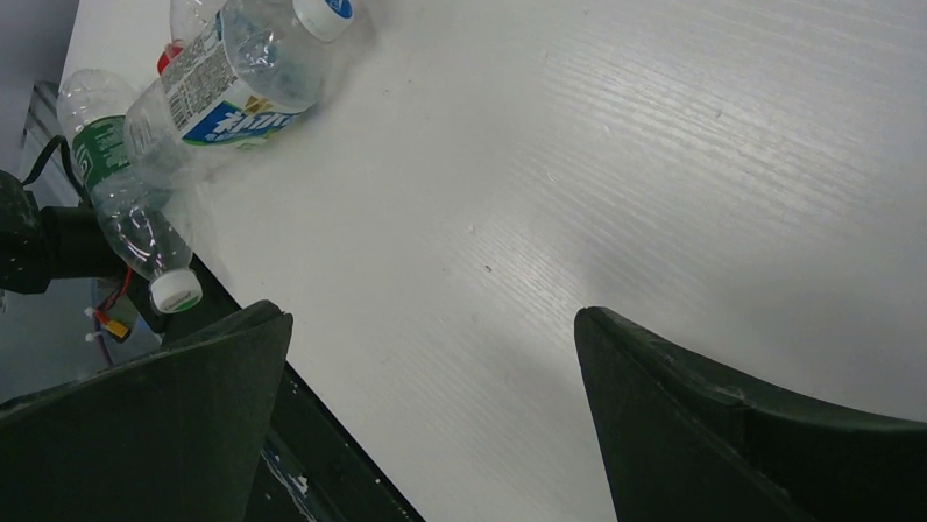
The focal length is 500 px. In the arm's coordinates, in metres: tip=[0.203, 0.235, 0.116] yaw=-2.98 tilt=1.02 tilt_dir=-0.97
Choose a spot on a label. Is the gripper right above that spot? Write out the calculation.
Label: at (98, 142)
Going straight down, the gripper lands at: (562, 292)
Gap right in the picture ≈ -0.357 m
Gap up in the picture ≈ 0.103 m
Picture right, in the arm's axes = (cos(yaw), sin(yaw)) = (cos(-2.98), sin(-2.98)) = (-0.987, -0.161)
Picture up, in the arm's axes = (-sin(yaw), cos(yaw)) = (0.161, -0.987)
Move = gap right * picture right + gap up * picture up = -0.357 * (-0.987, -0.161) + 0.103 * (0.161, -0.987) = (0.369, -0.044) m
New position = tip + move = (0.203, 0.235) + (0.369, -0.044) = (0.572, 0.191) m
Distance to move = sqrt(0.369^2 + (-0.044)^2) = 0.372 m
Lined up (within 0.02 m)? 0.372 >= 0.02, so no
